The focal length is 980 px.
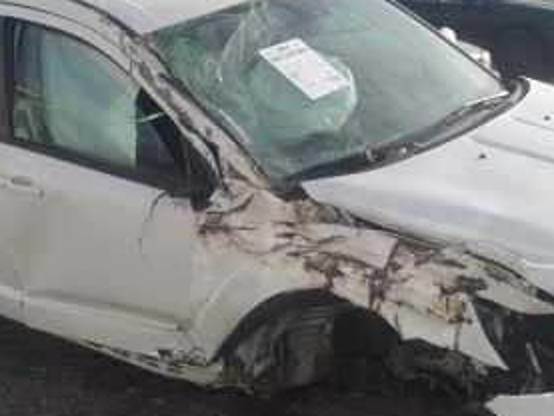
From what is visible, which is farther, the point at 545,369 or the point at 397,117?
the point at 397,117

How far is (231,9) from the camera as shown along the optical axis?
403cm

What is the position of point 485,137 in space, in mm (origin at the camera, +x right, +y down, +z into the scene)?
(786, -266, 3718)

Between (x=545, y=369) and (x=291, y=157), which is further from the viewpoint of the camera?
(x=291, y=157)

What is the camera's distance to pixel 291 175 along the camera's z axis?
338 centimetres

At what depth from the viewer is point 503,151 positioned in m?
3.56

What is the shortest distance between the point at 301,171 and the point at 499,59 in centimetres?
931

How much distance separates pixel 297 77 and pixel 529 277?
138 cm

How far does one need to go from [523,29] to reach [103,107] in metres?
9.03

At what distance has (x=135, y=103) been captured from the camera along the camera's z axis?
3661mm

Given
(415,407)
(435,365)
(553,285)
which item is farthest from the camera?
(415,407)

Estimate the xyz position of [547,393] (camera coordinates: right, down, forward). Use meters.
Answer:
(0.78, 0.53, 2.78)

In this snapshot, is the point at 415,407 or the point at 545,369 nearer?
the point at 545,369

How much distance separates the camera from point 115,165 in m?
3.71

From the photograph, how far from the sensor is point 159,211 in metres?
3.53

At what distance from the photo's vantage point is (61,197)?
150 inches

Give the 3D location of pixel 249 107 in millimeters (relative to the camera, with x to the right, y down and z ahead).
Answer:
(-100, -364, 3606)

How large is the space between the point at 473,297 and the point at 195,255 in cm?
105

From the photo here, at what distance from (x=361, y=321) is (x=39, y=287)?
4.48ft

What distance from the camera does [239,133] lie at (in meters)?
3.48

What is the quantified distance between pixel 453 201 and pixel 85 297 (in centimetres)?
158

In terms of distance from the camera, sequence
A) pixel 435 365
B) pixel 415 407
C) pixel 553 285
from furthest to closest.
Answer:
pixel 415 407 > pixel 435 365 > pixel 553 285

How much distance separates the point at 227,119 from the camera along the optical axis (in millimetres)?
3517
